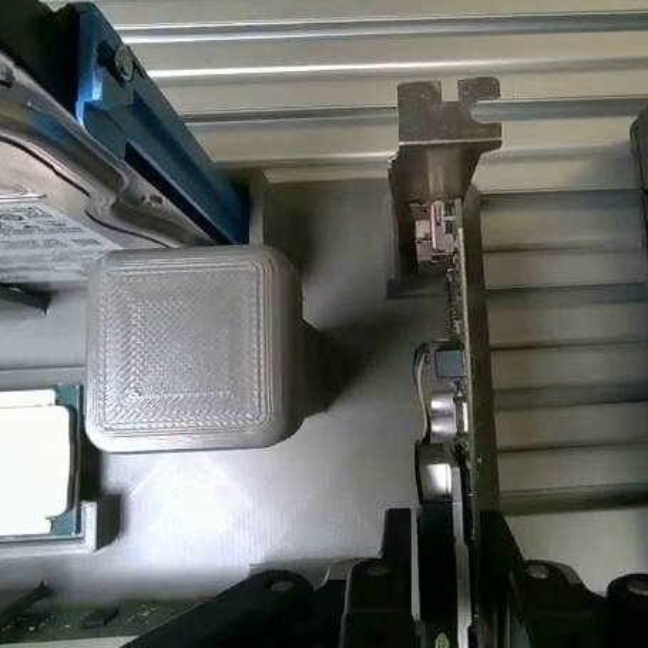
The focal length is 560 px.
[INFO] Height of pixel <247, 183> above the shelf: 4.0 centimetres
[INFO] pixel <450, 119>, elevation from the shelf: 12.4 centimetres
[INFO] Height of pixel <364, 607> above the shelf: 12.8 centimetres
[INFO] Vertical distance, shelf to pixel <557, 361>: 0.0 centimetres
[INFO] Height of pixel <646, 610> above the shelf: 12.8 centimetres
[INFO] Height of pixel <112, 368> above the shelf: 14.2 centimetres
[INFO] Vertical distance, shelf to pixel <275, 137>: 0.0 centimetres
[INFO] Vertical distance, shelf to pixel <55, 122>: 13.0 centimetres
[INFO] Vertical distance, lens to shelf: 21.9 centimetres
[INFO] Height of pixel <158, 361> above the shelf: 14.3 centimetres
